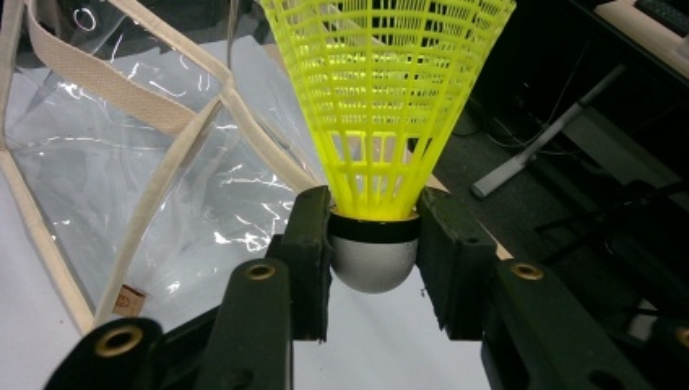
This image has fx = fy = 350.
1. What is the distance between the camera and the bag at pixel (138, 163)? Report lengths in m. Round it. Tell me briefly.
The depth is 0.35 meters.
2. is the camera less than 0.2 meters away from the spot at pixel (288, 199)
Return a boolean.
False
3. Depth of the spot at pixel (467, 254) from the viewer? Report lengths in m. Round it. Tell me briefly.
0.07 meters or so.
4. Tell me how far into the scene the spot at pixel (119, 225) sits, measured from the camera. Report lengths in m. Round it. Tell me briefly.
The depth is 0.31 meters.
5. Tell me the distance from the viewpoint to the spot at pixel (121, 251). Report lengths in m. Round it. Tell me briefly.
About 0.22 meters from the camera.
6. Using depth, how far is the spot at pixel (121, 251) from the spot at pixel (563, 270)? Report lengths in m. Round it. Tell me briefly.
Somewhere around 1.49 meters.
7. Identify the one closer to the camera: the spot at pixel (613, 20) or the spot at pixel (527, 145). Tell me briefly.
The spot at pixel (613, 20) is closest.
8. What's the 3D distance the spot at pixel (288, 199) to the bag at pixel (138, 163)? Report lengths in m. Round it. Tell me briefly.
They're about 0.15 meters apart.
